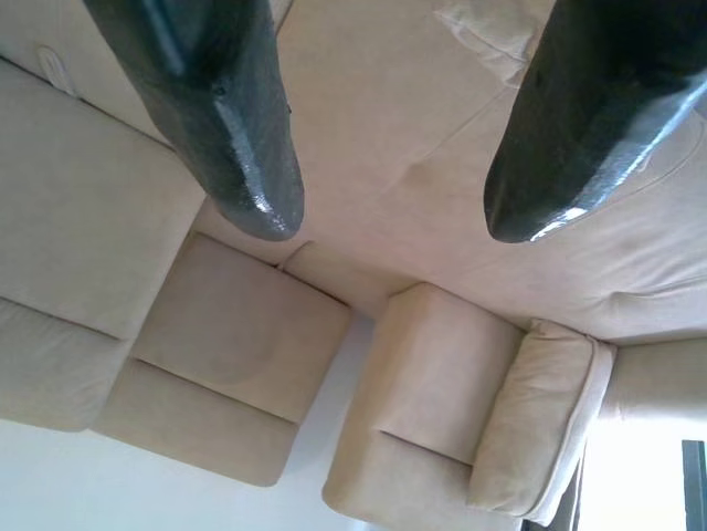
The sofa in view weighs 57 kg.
Is the surface at (40, 358) farther from the camera than the surface at (413, 268), or is it the other way around? Tell me briefly.
Answer: The surface at (413, 268).
Tell me which of the cushion at (541, 420) and the surface at (30, 310) sits nearer to the lens. Answer in a sentence.
Answer: It's the surface at (30, 310).
Let me know whether the surface at (557, 333) is farther from the camera than 57 centimetres. Answer yes or no.
Answer: yes
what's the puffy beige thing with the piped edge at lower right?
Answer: a pillow
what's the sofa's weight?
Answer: The sofa weighs 57 kg.
How far off is the surface at (583, 360) from whoever took this picture? Tell me briefly.
Answer: 103.1 centimetres, roughly.
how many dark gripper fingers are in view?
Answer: two fingers
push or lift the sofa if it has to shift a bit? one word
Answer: Push
